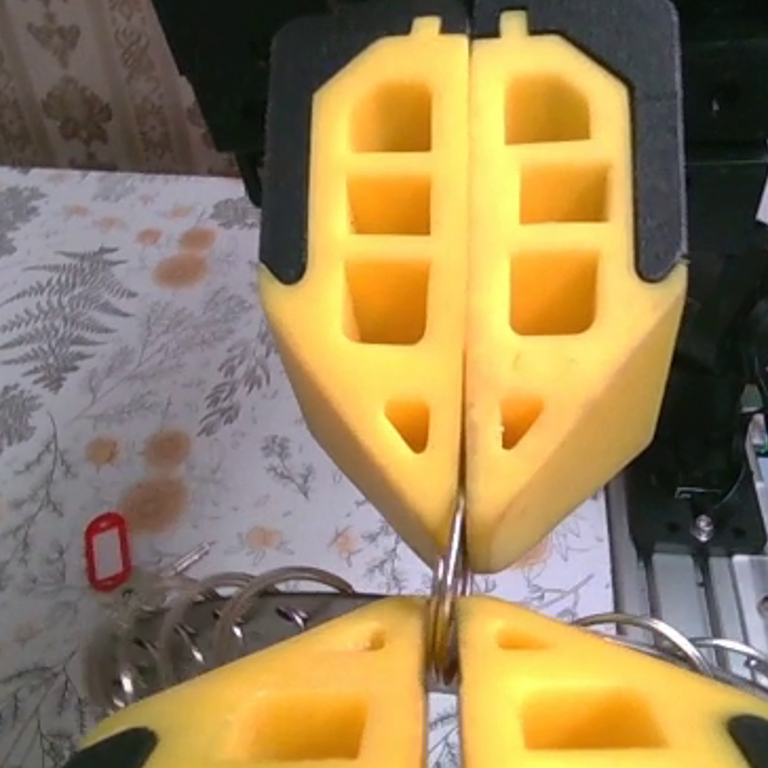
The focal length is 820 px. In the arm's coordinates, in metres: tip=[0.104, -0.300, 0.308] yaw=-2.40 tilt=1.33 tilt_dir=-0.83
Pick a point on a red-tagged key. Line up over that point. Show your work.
Red-tagged key: at (106, 553)
Where the gripper would land: (440, 633)
Error right in the picture ~ -0.178 m
Error up in the picture ~ 0.212 m
Picture right, in the arm's axes = (cos(yaw), sin(yaw)) = (cos(-2.40), sin(-2.40)) = (-0.737, -0.675)
Picture up, in the arm's axes = (-sin(yaw), cos(yaw)) = (0.675, -0.737)
Move = error right * picture right + error up * picture up = -0.178 * (-0.737, -0.675) + 0.212 * (0.675, -0.737) = (0.274, -0.036) m
Target = tip + move = (0.104, -0.300) + (0.274, -0.036) = (0.378, -0.336) m
Length of the move = sqrt(0.274**2 + (-0.036)**2) = 0.276 m
Already lined up (within 0.02 m)? 0.276 >= 0.02, so no
